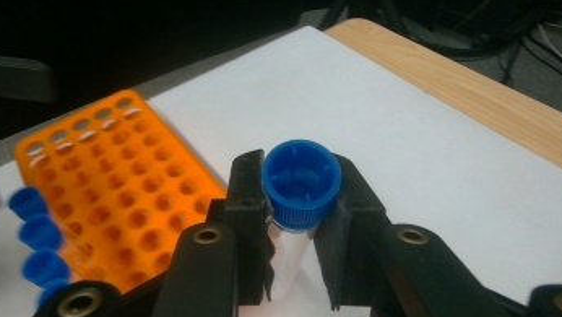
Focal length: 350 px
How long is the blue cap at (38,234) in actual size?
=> 2.1 centimeters
